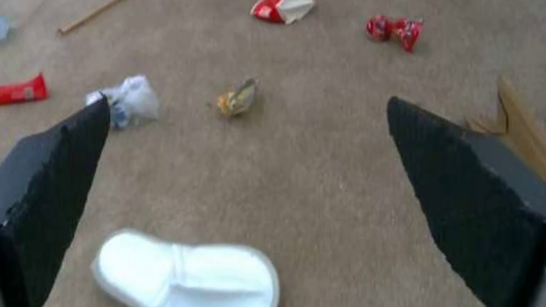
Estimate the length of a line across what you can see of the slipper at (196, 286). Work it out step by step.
Real size ≈ 26.5 cm
Edges: (93, 272), (278, 298)
Size in pixels = sqrt((278 - 93)^2 + (298 - 272)^2) = 187 px
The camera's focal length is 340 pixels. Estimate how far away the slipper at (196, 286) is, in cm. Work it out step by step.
Distance from the camera = focal length * real size / size in pixels = 340 * 26.5 / 187 = 48.2 cm
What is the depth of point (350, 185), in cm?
54.5
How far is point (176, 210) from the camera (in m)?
0.565
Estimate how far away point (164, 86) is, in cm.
78.6
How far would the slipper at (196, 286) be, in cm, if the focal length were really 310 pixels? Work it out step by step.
Distance from the camera = focal length * real size / size in pixels = 310 * 26.5 / 187 = 43.9 cm
